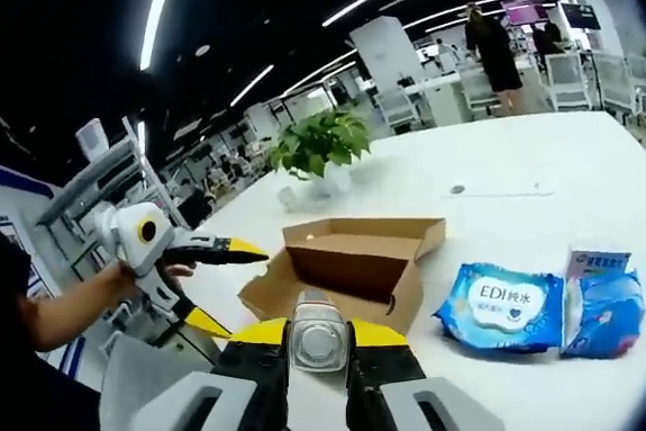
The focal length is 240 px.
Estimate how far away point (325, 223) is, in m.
0.59
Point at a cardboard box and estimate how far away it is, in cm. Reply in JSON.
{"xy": [357, 260], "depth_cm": 37.4}
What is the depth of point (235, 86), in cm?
476.7
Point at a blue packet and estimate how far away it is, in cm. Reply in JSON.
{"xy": [498, 308], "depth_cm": 21.4}
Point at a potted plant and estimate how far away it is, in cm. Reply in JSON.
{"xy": [325, 140], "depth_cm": 75.9}
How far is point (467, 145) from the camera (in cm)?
69.2
